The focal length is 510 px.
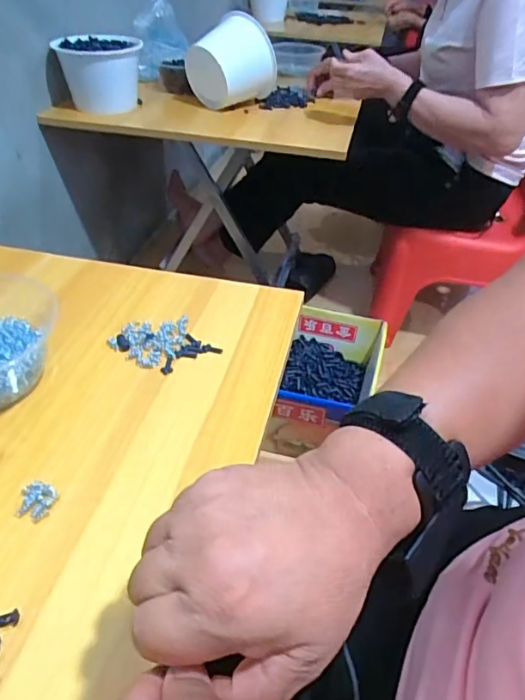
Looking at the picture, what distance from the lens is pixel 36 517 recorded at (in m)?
0.346

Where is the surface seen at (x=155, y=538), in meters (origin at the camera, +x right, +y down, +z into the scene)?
(-0.048, 0.084, 0.234)

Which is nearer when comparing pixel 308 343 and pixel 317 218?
pixel 308 343

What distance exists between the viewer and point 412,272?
3.523 ft

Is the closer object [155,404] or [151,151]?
[155,404]

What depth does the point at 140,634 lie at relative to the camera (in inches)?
8.17

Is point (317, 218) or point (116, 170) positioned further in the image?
point (317, 218)

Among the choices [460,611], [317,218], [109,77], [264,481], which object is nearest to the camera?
[264,481]

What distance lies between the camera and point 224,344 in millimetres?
477

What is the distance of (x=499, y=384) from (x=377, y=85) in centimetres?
77.3

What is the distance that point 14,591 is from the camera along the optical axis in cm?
30.9

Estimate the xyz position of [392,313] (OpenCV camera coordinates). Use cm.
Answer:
(28.5, -8.0, 111.3)

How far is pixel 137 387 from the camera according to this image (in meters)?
0.440

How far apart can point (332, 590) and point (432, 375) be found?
0.405 ft

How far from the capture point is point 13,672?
0.920 feet

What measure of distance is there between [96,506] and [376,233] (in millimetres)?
1415

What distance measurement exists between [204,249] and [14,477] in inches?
44.04

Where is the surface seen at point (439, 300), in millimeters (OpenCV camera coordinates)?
(481, -136, 1376)

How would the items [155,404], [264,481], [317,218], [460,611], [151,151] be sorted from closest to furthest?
[264,481], [460,611], [155,404], [151,151], [317,218]

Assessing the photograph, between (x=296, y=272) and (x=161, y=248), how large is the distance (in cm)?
44.7

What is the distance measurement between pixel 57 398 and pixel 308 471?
257mm

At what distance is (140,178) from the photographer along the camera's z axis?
1.349 m

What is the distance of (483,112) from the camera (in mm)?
820
